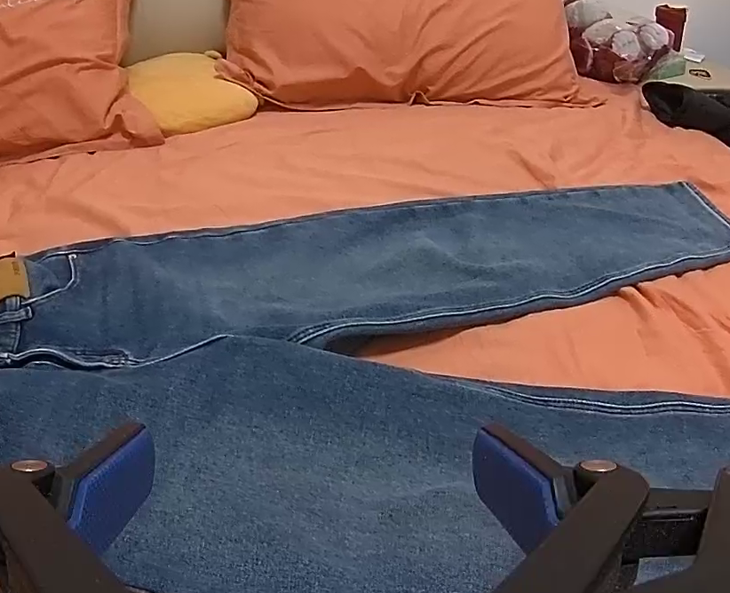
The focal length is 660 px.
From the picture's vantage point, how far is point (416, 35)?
3.526 feet

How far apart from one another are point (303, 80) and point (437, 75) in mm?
236

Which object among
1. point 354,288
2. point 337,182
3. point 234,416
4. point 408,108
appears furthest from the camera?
point 408,108

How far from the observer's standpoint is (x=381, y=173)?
0.876 meters

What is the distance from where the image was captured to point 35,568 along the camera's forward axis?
6.7cm

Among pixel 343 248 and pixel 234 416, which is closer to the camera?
pixel 234 416

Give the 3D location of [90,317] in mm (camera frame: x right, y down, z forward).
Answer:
(-266, 21, 601)

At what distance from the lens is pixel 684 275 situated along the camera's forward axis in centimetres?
67.9

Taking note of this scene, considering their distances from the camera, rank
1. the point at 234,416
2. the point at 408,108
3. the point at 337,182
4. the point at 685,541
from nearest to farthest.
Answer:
1. the point at 685,541
2. the point at 234,416
3. the point at 337,182
4. the point at 408,108

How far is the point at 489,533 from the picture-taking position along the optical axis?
0.416 metres

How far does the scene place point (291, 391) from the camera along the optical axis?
505mm

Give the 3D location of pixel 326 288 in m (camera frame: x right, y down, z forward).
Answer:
(-0.039, -0.008, 0.659)

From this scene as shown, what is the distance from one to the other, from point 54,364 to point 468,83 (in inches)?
34.01

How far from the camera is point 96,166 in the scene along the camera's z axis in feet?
3.012

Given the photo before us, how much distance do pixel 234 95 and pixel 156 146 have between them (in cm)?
16.3

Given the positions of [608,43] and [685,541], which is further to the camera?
[608,43]

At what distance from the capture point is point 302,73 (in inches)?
41.89

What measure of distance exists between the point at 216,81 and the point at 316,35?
187mm

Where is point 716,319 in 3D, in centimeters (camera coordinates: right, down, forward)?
(36.5, 2.5, 61.5)

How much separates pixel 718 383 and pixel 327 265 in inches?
16.19

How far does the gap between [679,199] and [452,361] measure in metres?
0.467

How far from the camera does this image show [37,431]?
452 millimetres

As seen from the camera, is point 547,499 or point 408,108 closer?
point 547,499
